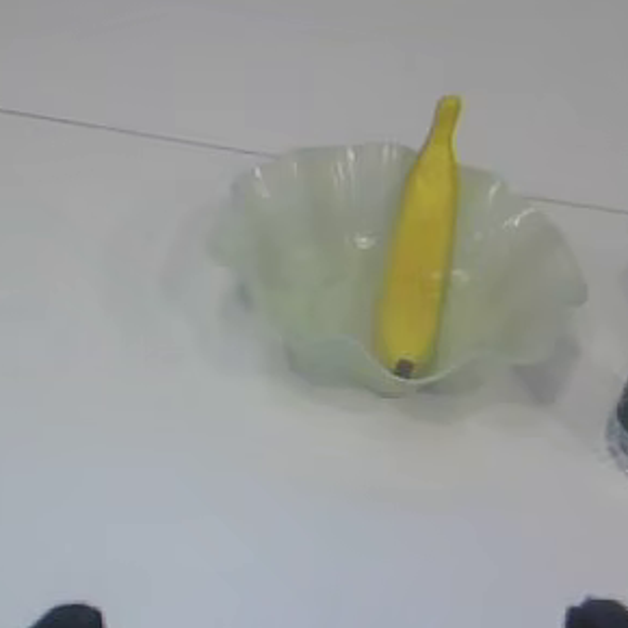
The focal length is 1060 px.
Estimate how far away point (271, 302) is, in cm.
62.1
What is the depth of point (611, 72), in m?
0.939
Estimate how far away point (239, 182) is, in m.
0.635
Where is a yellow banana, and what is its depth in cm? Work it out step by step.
Position in the image: (423, 243)
Edges: (395, 230), (452, 242)
Size in pixels = sqrt((452 - 395)^2 + (242 - 230)^2) = 58 px
Real size ≈ 3.6 cm
Depth = focal length * real size / size in pixels = 1060 * 3.6 / 58 = 65.8 cm
